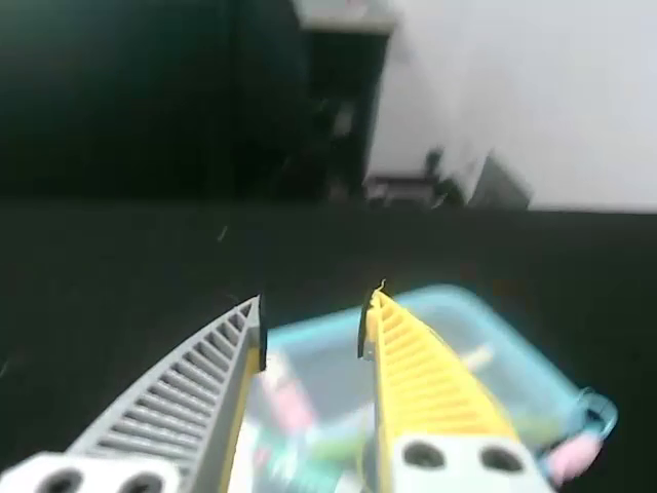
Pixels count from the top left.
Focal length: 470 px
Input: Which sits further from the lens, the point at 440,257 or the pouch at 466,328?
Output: The point at 440,257.
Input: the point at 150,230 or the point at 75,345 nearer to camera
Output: The point at 75,345.
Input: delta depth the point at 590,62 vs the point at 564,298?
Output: Around 680 mm.
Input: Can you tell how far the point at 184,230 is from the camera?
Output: Around 437 mm.
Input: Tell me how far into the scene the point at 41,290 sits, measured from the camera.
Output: Around 364 mm.
